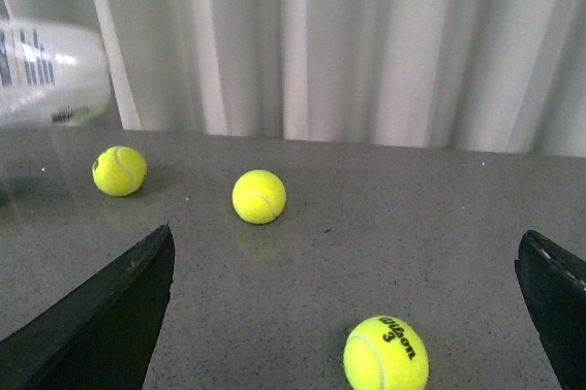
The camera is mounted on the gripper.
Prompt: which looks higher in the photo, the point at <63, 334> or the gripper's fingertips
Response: the gripper's fingertips

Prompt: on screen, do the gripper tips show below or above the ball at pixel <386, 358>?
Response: above

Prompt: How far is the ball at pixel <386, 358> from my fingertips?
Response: 10.0 inches

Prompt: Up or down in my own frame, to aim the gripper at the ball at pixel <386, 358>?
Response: down

